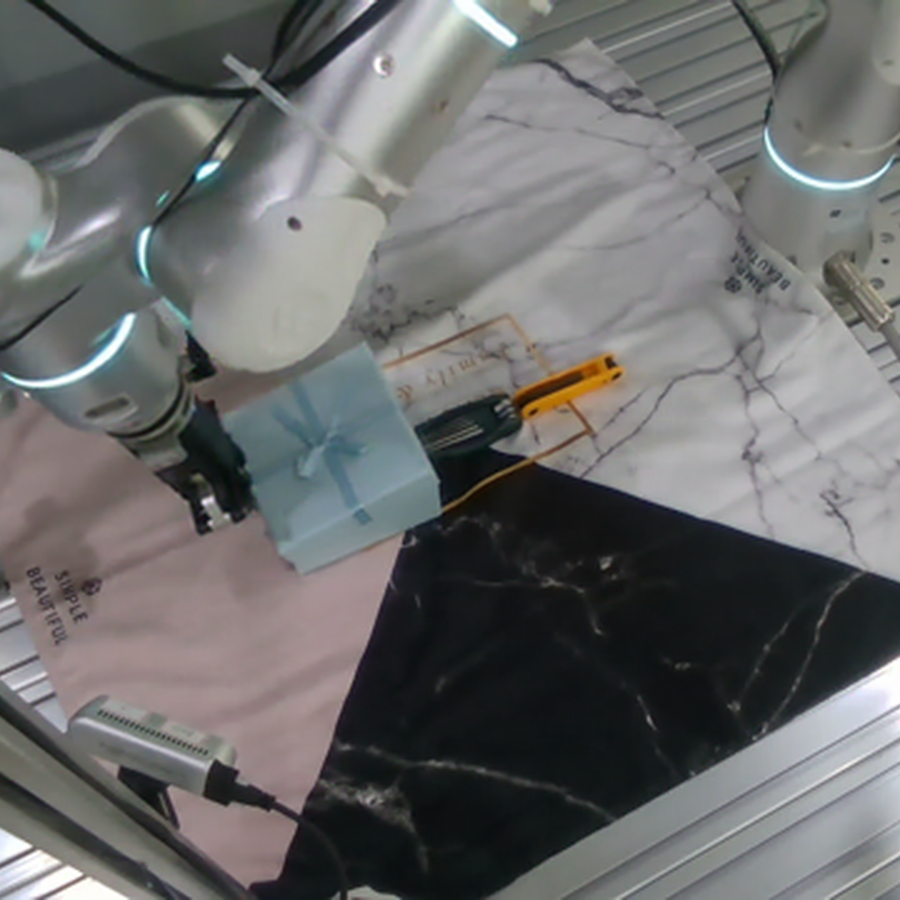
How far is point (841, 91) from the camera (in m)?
0.985
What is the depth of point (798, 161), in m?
1.070
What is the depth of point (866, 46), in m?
0.934
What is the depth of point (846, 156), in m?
1.044
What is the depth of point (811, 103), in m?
1.014
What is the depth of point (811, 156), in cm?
105.6
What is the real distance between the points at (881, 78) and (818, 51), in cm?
5.9
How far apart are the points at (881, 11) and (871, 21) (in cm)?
1.5
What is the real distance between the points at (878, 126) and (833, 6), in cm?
12.7
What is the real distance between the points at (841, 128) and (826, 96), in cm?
3.5
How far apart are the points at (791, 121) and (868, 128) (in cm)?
7.0
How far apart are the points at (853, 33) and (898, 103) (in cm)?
9.4
